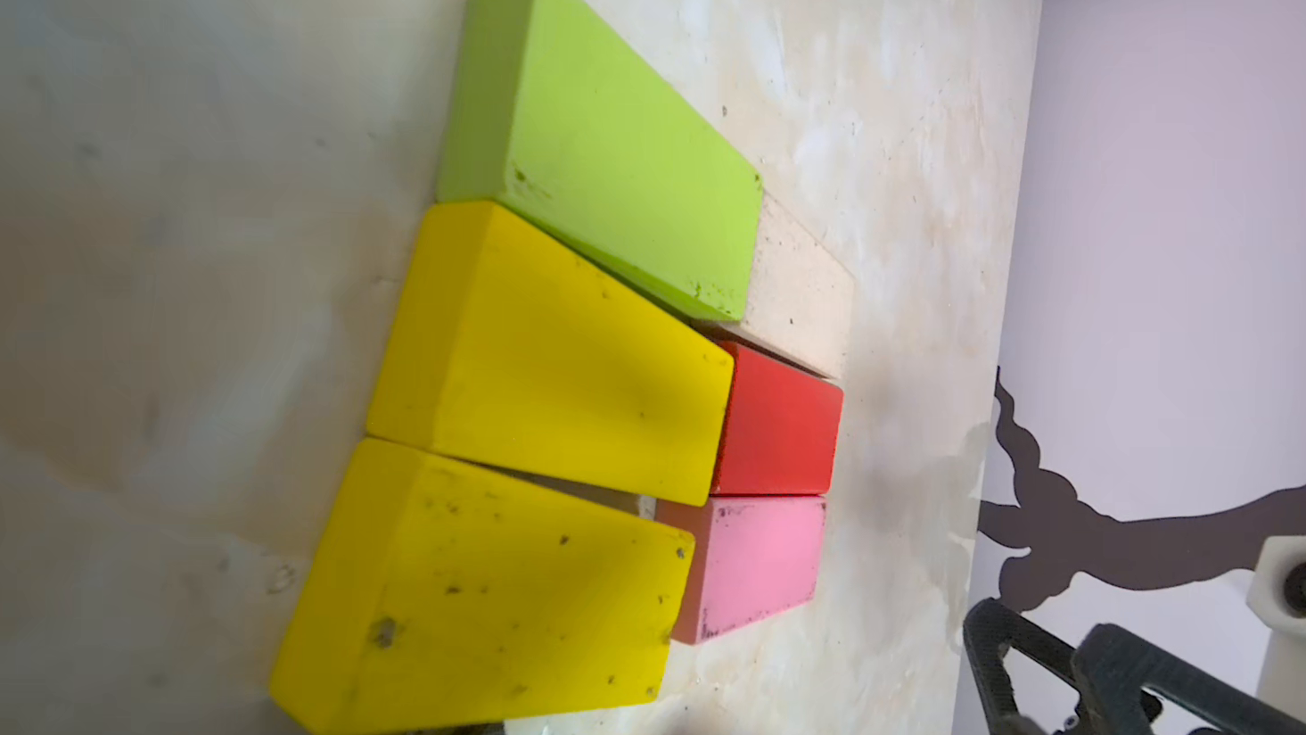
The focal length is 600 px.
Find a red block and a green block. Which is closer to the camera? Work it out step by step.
Red block: pixel (786, 407), depth ≈ 14.2 cm
Green block: pixel (579, 143), depth ≈ 8.0 cm
Compare the depths: 8.0 < 14.2
Answer: green block
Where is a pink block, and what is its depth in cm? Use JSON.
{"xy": [757, 537], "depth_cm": 13.8}
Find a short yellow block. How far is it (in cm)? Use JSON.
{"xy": [489, 597], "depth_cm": 7.7}
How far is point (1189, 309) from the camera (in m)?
0.497
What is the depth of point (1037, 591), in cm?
53.3
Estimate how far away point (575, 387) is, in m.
0.084
